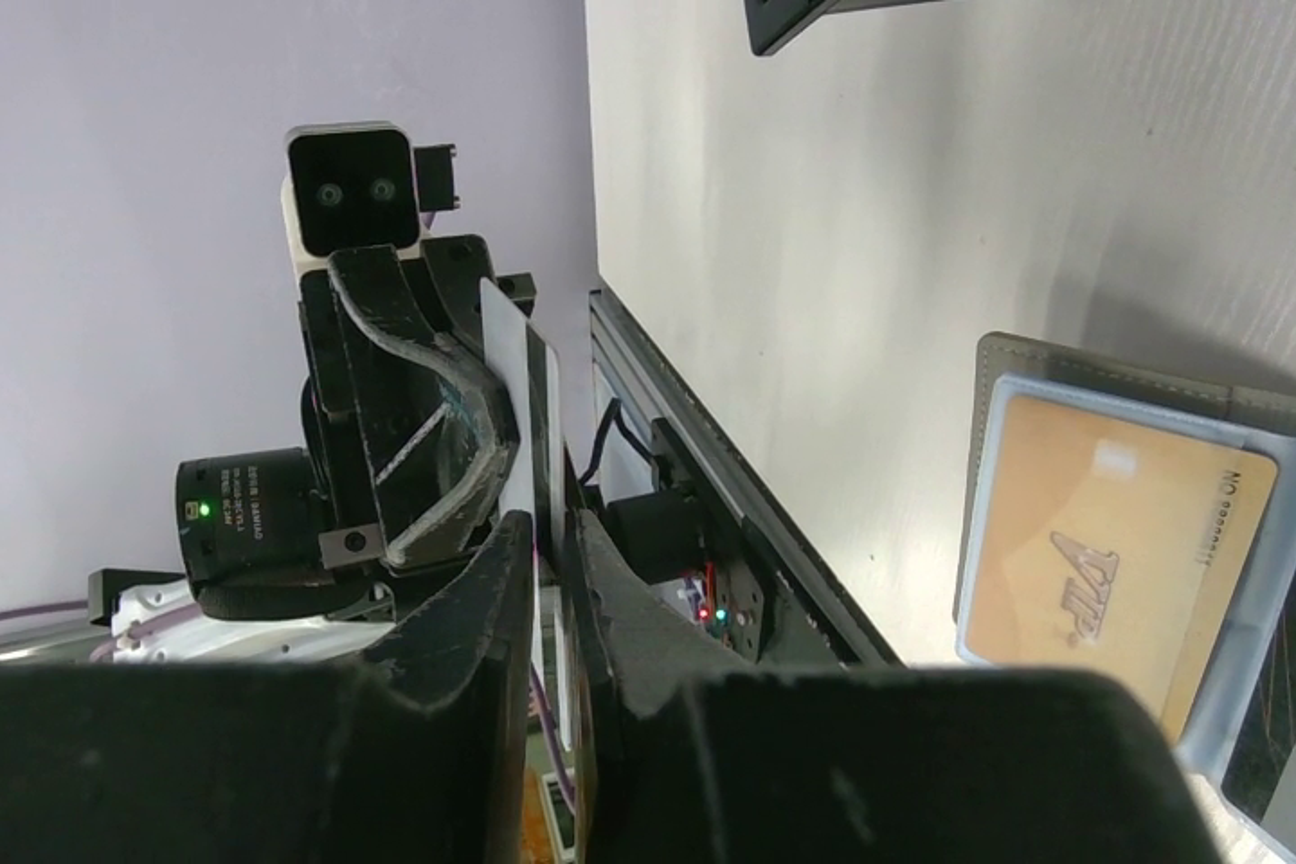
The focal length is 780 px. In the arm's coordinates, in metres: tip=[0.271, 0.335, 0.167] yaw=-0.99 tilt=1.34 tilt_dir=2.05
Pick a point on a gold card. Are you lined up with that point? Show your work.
Gold card: at (1127, 503)
Where the gripper would land if lowered straight down: (1157, 409)
Gap right in the picture ≈ 0.009 m (measured in the arm's xy plane; from this camera angle, the point appears left of the landing spot)
Gap up in the picture ≈ -0.023 m
Picture right, in the arm's axes = (cos(yaw), sin(yaw)) = (cos(-0.99), sin(-0.99)) = (0.549, -0.836)
Picture up, in the arm's axes = (-sin(yaw), cos(yaw)) = (0.836, 0.549)
Move = gap right * picture right + gap up * picture up = 0.009 * (0.549, -0.836) + (-0.023) * (0.836, 0.549) = (-0.014, -0.020) m
Goal = tip + move = (0.271, 0.335) + (-0.014, -0.020) = (0.257, 0.315) m
Distance to move = sqrt((-0.014)^2 + (-0.020)^2) = 0.024 m
Lined up (within 0.02 m)? 0.024 >= 0.02, so no
